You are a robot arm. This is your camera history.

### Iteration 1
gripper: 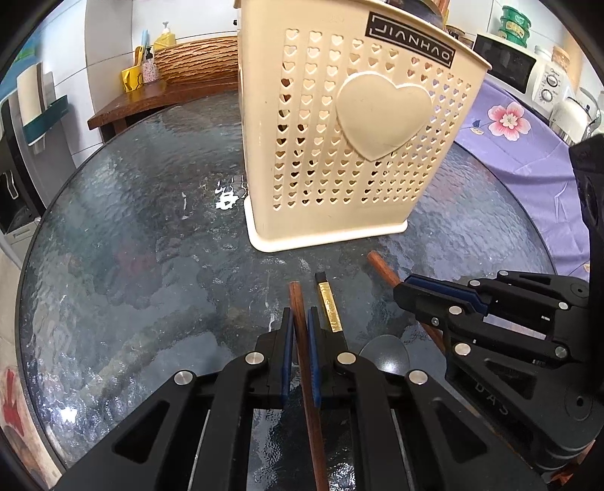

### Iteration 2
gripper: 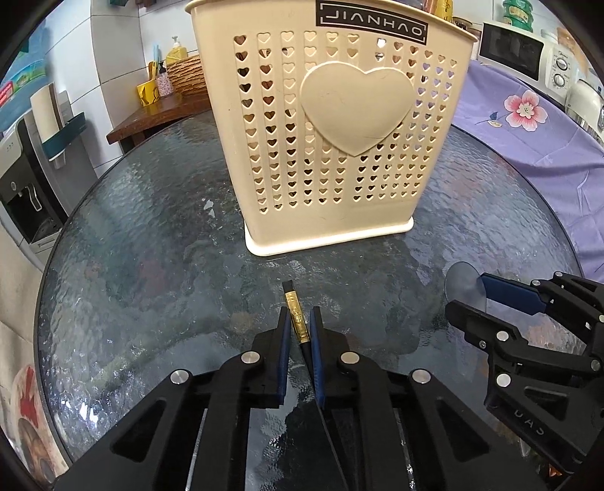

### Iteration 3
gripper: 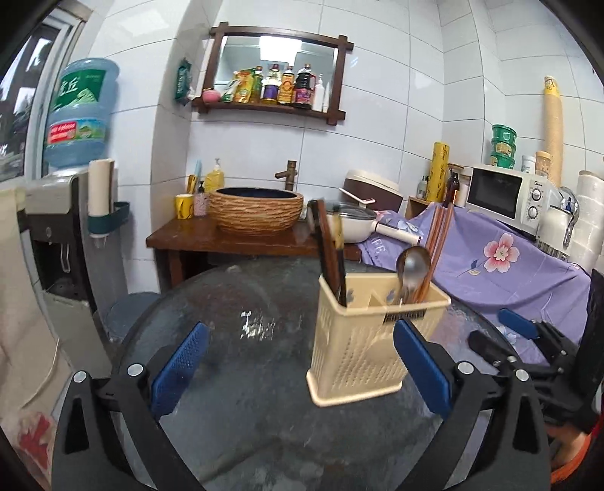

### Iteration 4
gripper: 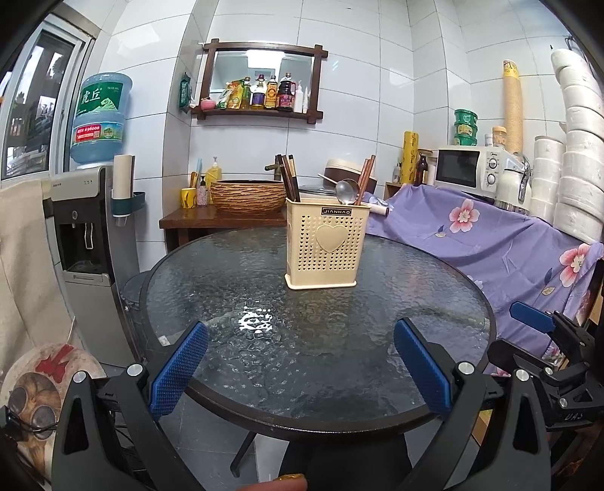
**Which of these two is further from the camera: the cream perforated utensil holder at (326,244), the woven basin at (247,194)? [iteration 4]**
the woven basin

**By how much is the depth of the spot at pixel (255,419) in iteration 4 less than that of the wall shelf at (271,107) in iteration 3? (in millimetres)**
760mm

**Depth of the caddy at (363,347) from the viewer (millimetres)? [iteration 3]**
217mm

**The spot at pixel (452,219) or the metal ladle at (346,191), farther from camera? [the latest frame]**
the spot at pixel (452,219)

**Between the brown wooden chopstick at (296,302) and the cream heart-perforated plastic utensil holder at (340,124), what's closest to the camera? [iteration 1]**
the cream heart-perforated plastic utensil holder

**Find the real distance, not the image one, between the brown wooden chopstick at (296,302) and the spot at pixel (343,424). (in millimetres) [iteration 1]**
76mm

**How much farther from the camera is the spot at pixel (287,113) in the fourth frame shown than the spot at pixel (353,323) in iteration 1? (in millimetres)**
1009mm

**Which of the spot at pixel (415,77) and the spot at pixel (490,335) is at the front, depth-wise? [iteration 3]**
the spot at pixel (490,335)

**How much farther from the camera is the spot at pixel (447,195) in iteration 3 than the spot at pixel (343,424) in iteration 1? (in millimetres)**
896mm

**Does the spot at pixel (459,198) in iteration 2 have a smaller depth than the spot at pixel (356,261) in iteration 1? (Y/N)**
N

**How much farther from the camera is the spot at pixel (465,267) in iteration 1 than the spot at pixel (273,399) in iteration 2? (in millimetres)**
112mm

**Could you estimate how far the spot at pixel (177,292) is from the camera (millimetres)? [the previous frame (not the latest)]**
443mm

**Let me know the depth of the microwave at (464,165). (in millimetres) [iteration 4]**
880mm

